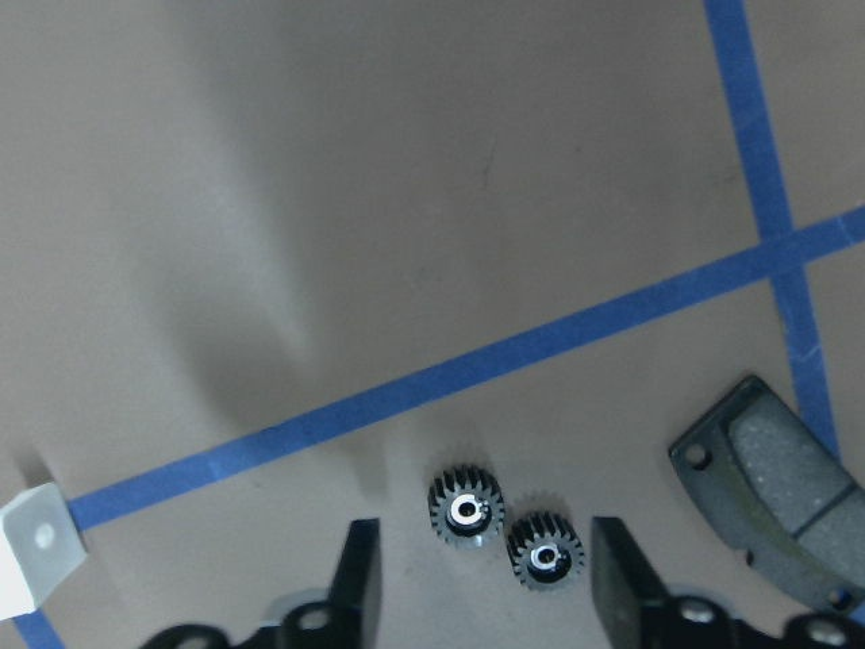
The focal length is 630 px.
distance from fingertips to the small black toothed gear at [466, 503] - 2cm.
